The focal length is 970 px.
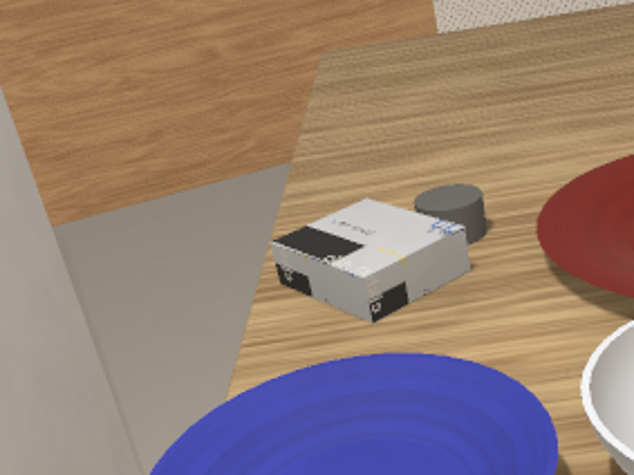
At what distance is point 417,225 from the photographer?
517 millimetres

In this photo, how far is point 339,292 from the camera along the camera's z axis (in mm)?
497

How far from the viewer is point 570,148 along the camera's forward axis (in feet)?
2.157

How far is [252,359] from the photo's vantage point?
0.474 m

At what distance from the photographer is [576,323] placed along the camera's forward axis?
1.445 ft

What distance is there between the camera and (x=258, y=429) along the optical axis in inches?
15.29

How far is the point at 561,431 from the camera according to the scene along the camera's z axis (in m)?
0.367

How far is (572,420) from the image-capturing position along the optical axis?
1.222 feet
